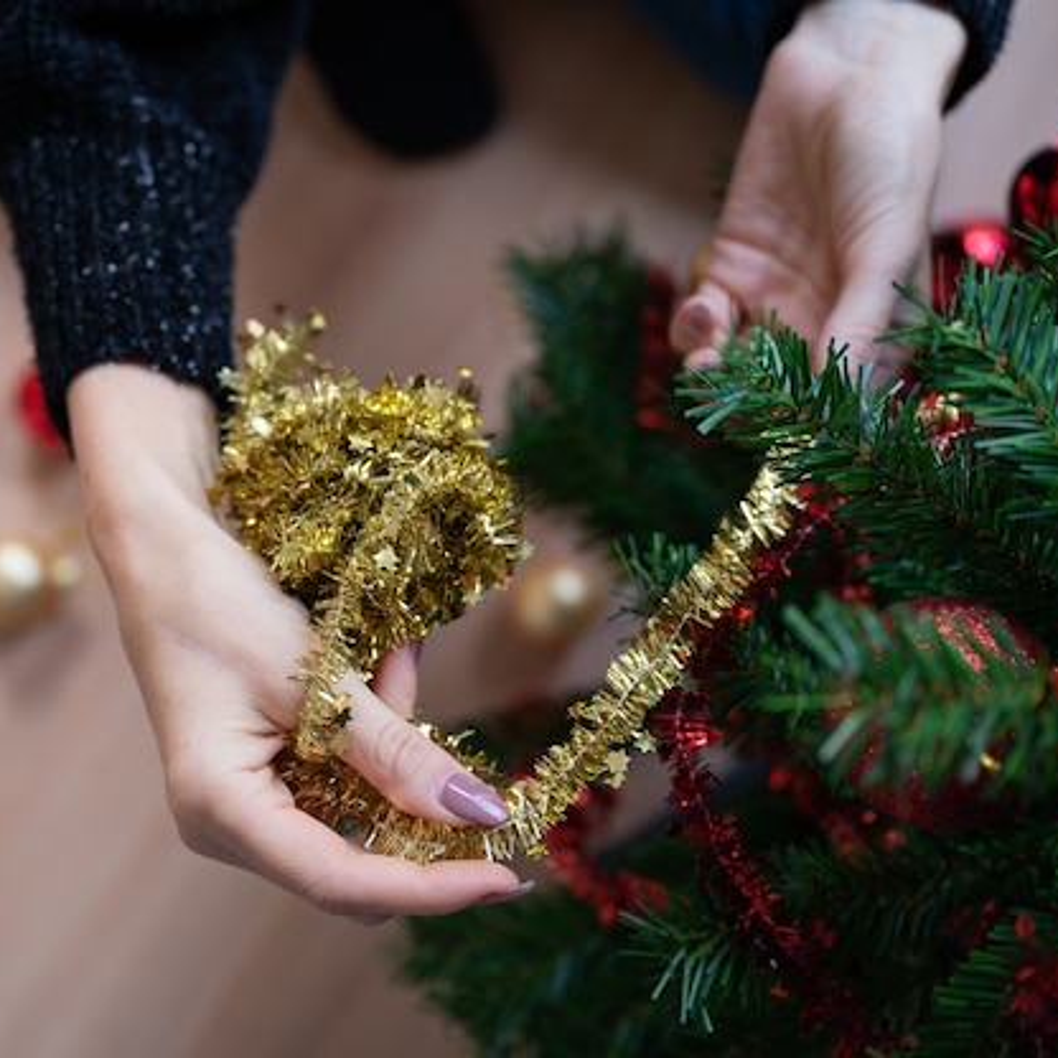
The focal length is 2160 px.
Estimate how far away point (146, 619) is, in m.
0.838
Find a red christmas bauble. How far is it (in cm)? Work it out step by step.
Location: (954, 794)
Opposite edges: (919, 827), (980, 604)
Apparent size = sqrt((980 - 919)^2 + (827 - 604)^2) = 231 px
Physical size: about 7.9 cm
Depth = focal length * physical size / apparent size = 2160 * 7.9 / 231 = 73.9 cm
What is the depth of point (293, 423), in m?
0.811
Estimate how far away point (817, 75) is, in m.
0.946
